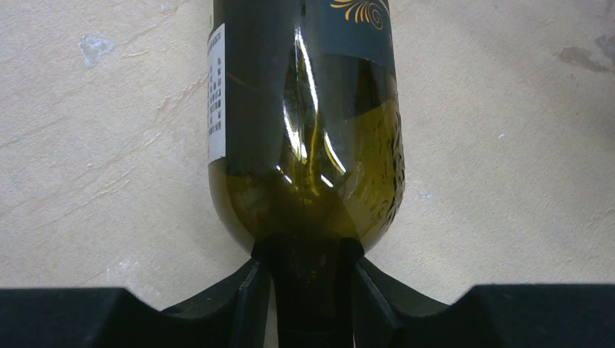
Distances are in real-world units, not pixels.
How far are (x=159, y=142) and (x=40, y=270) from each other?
0.259 feet

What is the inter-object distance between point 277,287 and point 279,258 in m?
0.01

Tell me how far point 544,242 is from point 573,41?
0.417ft

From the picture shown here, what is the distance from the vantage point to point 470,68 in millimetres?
182

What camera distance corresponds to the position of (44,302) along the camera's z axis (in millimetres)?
33

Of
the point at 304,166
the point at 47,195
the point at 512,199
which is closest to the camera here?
the point at 304,166

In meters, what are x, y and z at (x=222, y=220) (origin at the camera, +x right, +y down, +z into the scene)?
(-0.032, 0.018, 0.118)

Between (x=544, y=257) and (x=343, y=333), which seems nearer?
(x=343, y=333)

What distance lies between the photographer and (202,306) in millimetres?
74

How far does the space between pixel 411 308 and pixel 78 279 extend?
0.15m

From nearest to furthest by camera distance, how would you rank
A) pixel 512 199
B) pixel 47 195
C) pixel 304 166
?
pixel 304 166 → pixel 47 195 → pixel 512 199

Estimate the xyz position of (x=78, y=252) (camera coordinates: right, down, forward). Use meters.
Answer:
(-0.107, 0.037, 0.148)

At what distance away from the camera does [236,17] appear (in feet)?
0.36

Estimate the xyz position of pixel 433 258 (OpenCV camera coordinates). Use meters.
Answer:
(0.066, 0.044, 0.162)

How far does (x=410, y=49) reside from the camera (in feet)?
0.59

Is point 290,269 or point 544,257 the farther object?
point 544,257

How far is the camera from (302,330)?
0.11m

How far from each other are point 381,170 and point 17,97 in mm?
180

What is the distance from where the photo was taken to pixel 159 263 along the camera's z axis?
15.1 centimetres

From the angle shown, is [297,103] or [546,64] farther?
[546,64]

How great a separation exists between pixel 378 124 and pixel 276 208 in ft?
0.15

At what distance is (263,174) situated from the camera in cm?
10.3

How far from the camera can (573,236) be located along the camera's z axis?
0.17 m
